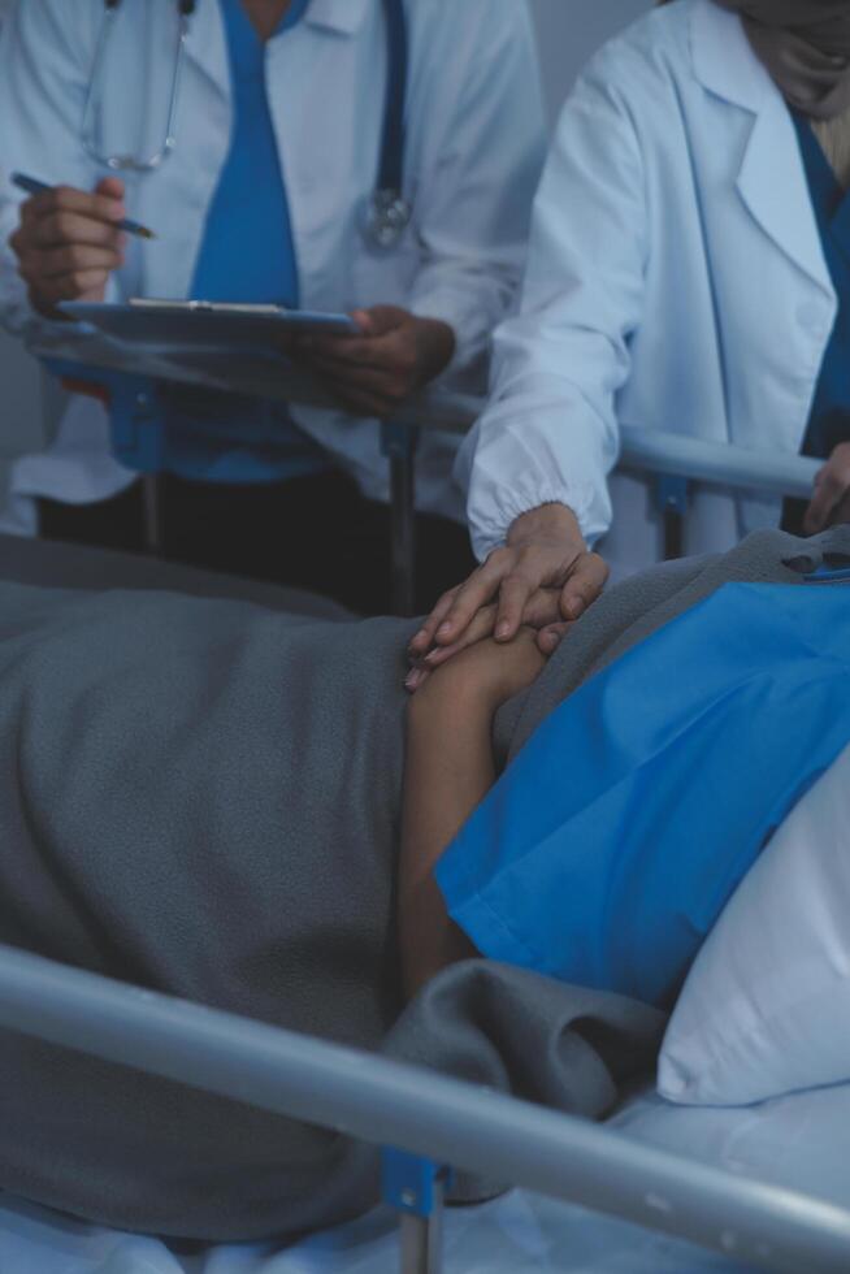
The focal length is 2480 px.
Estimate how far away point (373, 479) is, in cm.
256.8
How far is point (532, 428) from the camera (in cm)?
207.4
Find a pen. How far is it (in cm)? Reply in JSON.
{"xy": [43, 187], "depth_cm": 231.6}
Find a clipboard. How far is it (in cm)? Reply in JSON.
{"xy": [204, 323], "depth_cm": 216.6}
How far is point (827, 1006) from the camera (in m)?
1.501
